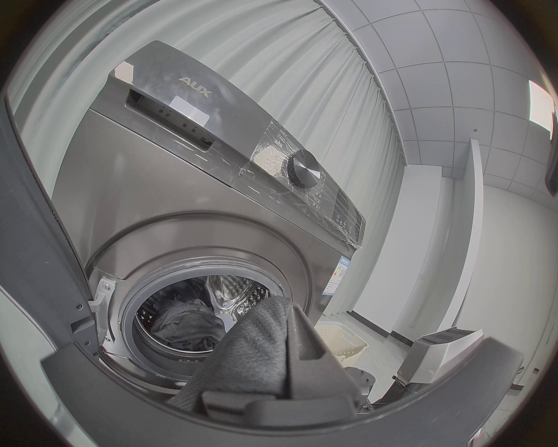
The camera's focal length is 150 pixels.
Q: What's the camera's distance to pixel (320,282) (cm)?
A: 33.6
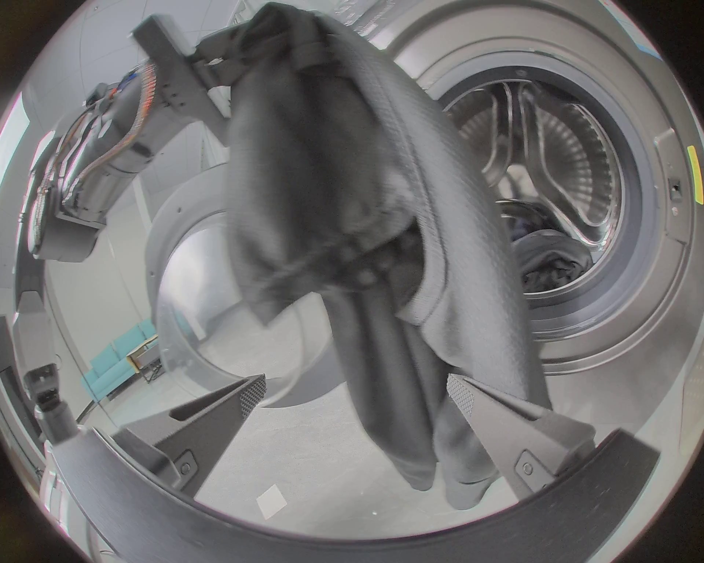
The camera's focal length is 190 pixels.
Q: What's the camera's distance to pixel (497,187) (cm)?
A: 34.5
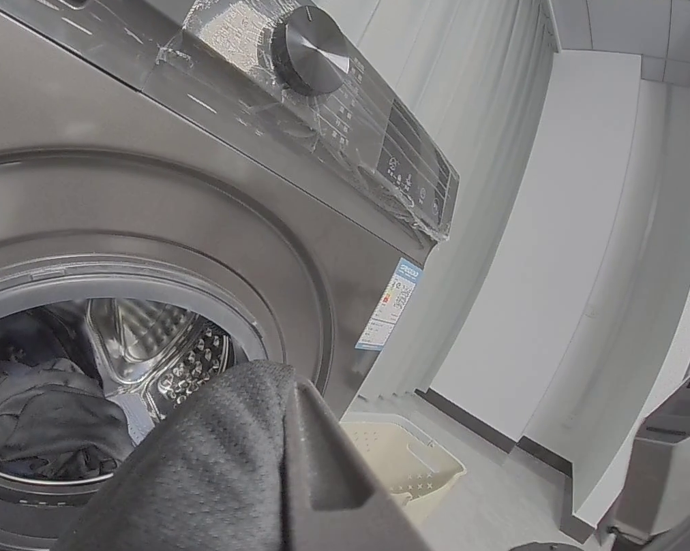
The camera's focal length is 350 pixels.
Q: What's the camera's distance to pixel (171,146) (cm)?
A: 16.9
